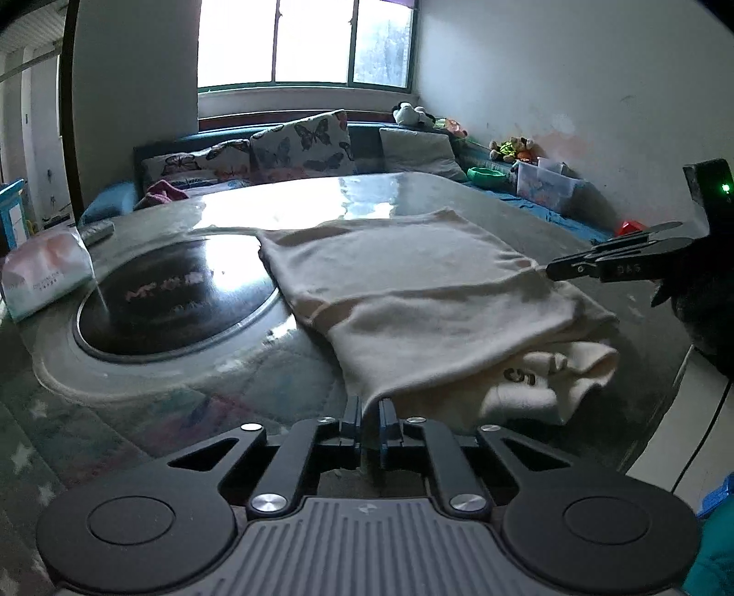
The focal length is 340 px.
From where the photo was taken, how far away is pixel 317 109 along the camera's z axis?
2422 mm

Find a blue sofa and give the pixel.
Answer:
[552,217]

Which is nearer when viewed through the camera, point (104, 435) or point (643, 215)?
point (104, 435)

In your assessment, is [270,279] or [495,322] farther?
[270,279]

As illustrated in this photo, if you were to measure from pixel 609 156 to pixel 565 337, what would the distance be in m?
2.15

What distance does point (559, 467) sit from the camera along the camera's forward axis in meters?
0.07

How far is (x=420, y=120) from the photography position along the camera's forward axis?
87.73 inches

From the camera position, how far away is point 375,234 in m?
0.40

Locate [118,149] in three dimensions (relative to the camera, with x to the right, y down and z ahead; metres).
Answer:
(-1.407, -0.972, 1.332)

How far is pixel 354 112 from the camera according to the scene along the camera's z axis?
234.2 centimetres

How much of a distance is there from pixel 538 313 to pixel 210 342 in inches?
10.40

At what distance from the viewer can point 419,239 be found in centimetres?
39.7

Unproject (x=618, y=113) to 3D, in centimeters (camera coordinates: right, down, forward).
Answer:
(153.2, -127.7, 135.4)

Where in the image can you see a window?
(304, 41)

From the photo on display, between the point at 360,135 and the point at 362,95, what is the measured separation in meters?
0.94

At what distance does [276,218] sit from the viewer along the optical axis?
45.3cm

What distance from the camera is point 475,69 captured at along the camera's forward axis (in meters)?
2.11

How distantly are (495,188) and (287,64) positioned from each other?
1.97 metres

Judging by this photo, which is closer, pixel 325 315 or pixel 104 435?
pixel 104 435
